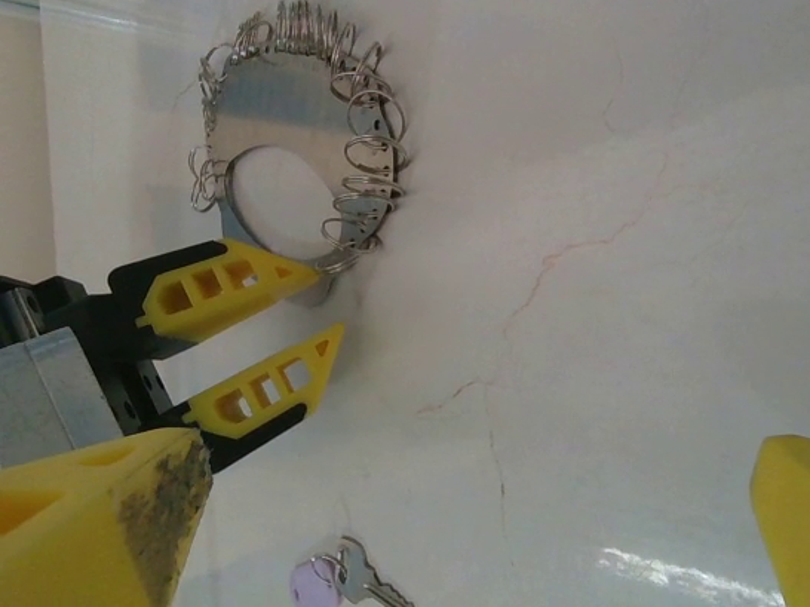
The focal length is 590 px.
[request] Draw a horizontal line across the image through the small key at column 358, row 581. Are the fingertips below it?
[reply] no
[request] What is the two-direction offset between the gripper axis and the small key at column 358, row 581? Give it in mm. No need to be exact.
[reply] left: 50 mm, down: 162 mm
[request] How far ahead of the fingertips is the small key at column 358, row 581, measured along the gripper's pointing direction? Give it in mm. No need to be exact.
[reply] about 86 mm
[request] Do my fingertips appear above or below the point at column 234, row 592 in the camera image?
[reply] above
